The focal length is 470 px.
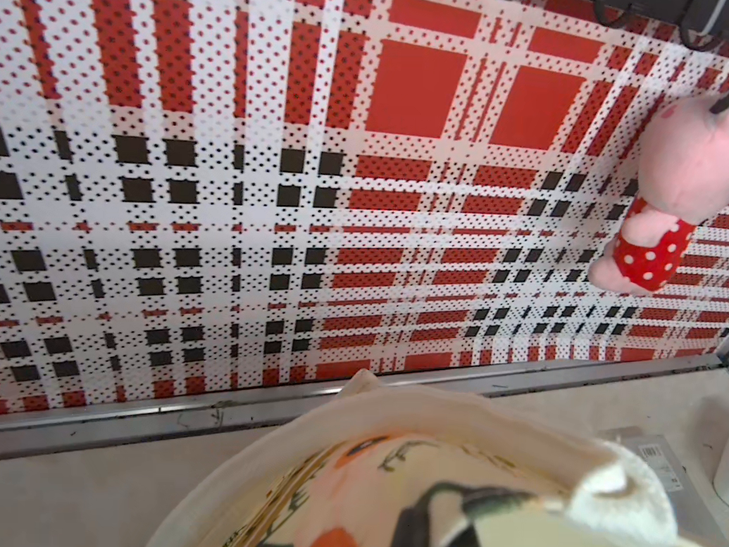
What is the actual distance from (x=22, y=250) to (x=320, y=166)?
23.1 centimetres

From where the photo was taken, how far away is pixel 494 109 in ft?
1.279

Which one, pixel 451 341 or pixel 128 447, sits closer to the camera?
pixel 128 447

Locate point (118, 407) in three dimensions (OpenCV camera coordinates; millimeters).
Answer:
(-244, 127, 527)

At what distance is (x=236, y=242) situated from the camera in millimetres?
439

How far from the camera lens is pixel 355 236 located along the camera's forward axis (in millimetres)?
463

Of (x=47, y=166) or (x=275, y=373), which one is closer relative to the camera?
(x=47, y=166)

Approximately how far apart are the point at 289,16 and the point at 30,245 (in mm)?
257

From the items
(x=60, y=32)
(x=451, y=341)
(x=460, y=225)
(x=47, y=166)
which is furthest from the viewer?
(x=451, y=341)

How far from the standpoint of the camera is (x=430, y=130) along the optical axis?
39.4cm

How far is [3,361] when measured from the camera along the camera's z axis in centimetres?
47.4

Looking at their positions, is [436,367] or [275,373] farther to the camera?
[436,367]

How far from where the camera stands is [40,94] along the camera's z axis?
324 millimetres

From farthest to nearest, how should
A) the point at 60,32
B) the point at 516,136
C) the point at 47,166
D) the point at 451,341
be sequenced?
the point at 451,341 > the point at 516,136 > the point at 47,166 > the point at 60,32

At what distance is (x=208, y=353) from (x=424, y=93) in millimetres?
341

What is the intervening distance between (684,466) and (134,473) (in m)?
0.637

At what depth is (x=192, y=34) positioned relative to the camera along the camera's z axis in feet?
1.026

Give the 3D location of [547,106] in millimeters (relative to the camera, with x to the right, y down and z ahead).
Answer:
(163, -138, 397)

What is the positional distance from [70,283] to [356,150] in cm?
25.7

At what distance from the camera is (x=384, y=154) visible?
403 mm

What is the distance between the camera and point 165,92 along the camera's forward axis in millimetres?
336

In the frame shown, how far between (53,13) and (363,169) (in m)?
0.217

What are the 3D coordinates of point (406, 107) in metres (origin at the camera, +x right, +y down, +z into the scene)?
(0.035, -0.124, 0.375)
